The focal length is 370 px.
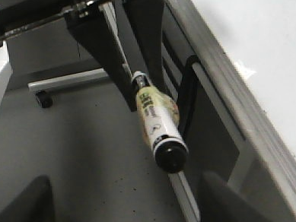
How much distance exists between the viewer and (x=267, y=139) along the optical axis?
266mm

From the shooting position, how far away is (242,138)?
287mm

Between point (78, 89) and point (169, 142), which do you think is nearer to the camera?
point (169, 142)

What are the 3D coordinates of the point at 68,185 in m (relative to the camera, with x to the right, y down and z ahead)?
(-0.257, 0.243, 1.207)

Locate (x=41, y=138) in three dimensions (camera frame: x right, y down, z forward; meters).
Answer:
(-0.382, 0.097, 1.320)

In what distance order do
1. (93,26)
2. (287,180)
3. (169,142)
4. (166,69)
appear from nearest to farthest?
(169,142) → (93,26) → (287,180) → (166,69)

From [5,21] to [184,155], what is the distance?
0.136 m

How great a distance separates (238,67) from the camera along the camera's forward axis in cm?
30.0

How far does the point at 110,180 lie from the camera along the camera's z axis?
120.1cm

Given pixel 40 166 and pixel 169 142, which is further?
pixel 40 166

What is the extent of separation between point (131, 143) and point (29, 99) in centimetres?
46.2

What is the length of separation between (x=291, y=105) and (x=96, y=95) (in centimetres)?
116.6

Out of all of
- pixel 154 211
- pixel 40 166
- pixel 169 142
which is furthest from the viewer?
pixel 40 166

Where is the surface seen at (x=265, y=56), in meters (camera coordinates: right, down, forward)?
(0.089, -0.042, 0.289)

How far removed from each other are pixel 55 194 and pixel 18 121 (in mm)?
338

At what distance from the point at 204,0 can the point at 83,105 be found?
3.515ft

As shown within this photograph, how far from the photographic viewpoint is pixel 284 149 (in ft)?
0.845

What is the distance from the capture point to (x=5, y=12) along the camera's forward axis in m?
0.212

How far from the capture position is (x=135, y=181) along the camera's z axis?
1.187 metres

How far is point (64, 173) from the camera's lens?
123.5 centimetres

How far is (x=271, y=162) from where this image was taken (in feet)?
0.847

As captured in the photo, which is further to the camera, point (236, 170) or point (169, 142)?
point (236, 170)
